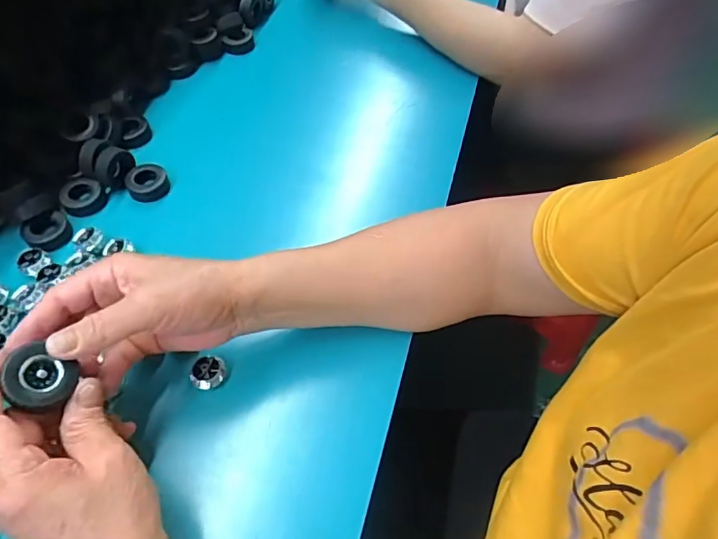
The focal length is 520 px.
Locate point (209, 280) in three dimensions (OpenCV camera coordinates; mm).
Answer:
(-92, 7, 322)

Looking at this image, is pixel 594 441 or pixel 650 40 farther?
pixel 650 40

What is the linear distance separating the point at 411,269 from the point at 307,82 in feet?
1.241

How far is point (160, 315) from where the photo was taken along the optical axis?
304mm

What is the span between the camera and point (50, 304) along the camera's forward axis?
0.313 m

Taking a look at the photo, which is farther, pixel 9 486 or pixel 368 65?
pixel 368 65

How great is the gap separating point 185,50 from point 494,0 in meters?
0.732

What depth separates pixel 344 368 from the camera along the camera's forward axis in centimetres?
40.4

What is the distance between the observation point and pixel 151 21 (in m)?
0.599

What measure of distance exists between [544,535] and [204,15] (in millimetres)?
607

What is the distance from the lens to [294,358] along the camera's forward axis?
403 mm

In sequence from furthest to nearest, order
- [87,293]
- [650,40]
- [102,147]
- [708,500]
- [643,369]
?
[650,40]
[102,147]
[87,293]
[643,369]
[708,500]

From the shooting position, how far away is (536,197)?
398 millimetres

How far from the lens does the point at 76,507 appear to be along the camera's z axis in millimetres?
255

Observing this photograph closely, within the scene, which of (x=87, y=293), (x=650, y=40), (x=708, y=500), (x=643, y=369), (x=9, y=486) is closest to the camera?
(x=708, y=500)

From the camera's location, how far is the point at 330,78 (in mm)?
649

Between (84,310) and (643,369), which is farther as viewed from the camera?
(84,310)

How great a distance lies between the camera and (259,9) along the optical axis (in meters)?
0.662

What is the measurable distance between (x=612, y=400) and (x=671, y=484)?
0.070 meters

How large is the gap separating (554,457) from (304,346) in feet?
0.633

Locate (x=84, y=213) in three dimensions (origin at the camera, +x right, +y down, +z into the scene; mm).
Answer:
(-250, -51, 476)

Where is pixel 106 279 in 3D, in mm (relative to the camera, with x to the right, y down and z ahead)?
(-156, 6, 322)

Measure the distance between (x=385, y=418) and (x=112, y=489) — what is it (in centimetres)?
19.0
